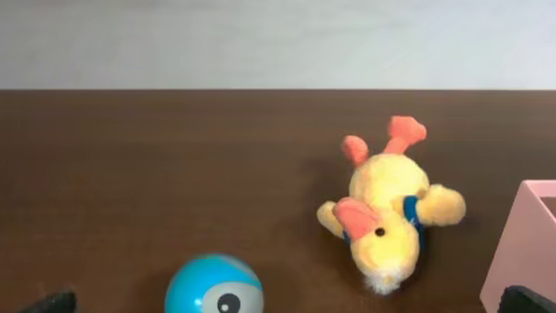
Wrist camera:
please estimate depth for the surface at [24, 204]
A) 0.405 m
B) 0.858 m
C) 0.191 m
A)
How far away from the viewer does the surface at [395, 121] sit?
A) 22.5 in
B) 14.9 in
B)
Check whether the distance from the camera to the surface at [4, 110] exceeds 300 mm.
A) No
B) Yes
B)
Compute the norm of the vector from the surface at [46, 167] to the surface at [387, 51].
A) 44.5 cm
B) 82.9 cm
A)
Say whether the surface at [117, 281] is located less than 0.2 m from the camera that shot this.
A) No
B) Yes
A)
